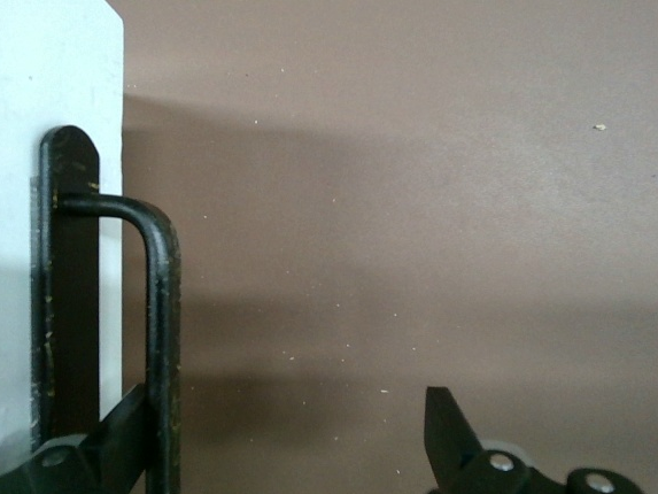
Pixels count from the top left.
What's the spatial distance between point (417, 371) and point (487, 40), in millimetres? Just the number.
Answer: 215
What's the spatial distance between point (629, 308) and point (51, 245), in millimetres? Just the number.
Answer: 314
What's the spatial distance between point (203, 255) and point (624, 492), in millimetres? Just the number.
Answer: 243
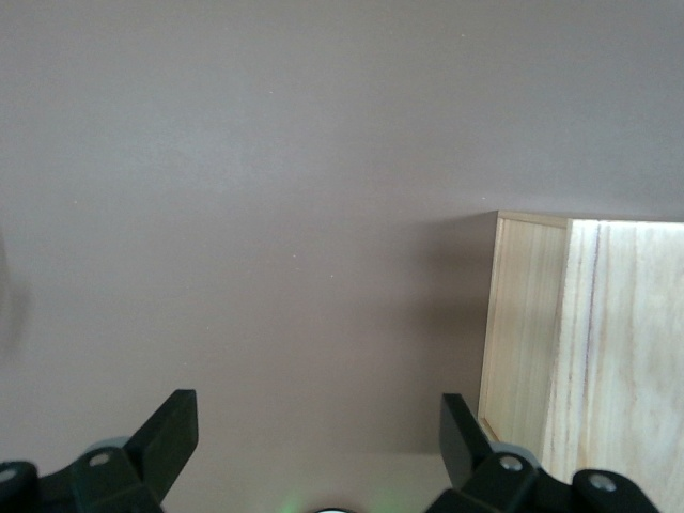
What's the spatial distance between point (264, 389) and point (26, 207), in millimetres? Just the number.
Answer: 463
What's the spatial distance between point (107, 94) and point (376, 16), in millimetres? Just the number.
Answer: 408
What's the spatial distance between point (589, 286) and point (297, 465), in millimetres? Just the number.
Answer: 533
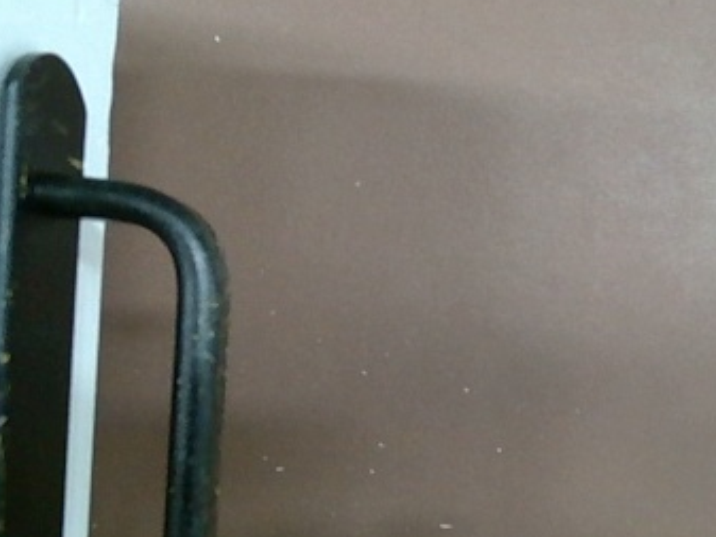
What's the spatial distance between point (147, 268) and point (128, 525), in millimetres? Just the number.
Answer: 91
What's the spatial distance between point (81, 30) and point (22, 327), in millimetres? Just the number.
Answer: 73
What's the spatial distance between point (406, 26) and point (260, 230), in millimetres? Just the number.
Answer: 89
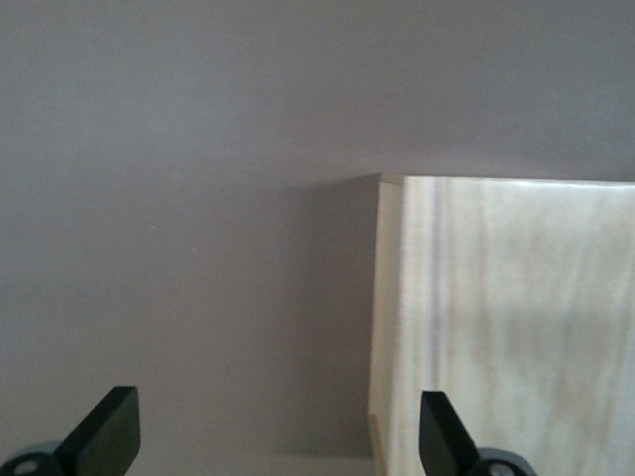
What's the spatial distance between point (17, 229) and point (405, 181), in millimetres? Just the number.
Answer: 550
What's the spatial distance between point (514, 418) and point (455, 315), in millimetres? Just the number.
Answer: 117
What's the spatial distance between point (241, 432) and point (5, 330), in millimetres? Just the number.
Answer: 371
